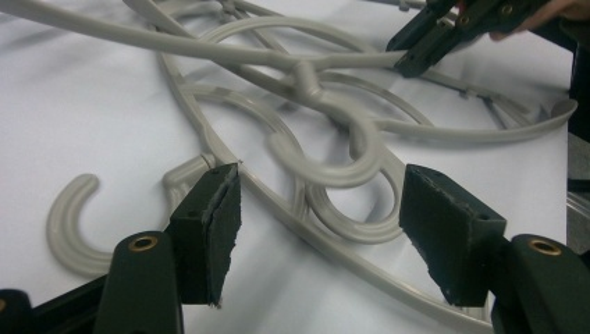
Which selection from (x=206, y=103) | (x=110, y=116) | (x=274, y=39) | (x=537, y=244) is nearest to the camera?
(x=537, y=244)

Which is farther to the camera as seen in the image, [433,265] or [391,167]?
[391,167]

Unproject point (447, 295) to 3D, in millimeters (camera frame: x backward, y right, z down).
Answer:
(-78, 40, 34)

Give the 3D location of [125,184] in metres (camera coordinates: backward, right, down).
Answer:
(-0.166, -0.094, 0.009)

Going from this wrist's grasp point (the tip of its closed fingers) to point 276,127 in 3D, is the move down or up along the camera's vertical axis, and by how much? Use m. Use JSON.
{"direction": "up", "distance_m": 0.035}

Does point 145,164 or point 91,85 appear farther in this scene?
point 91,85

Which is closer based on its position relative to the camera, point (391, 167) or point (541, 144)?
point (391, 167)

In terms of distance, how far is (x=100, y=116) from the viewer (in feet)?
0.614

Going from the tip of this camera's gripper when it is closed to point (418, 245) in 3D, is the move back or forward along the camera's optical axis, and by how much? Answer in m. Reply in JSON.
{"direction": "back", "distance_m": 0.020}

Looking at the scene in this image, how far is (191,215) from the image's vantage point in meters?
0.071

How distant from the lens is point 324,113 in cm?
22.0

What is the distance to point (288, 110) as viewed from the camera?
8.85 inches

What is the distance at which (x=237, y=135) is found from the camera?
202 mm

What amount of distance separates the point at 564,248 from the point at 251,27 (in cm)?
25.2

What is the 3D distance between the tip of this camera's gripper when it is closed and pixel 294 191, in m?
0.067

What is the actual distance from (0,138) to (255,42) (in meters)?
0.184

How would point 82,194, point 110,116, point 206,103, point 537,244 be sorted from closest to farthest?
point 537,244 → point 82,194 → point 110,116 → point 206,103

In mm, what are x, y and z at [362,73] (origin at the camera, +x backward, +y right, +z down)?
(-270, 60, -84)

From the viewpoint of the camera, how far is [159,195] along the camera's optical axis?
0.167 m

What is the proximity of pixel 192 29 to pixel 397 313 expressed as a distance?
256 millimetres

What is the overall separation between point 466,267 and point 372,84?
20.5 cm

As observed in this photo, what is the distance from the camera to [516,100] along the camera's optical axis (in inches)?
12.06

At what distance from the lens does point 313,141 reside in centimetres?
21.4

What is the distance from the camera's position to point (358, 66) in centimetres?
24.5

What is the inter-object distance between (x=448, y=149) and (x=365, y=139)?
92 mm

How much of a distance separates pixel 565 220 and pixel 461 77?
158 millimetres

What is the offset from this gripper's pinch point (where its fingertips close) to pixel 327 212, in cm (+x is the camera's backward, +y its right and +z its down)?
(-5.6, 0.9, 1.8)
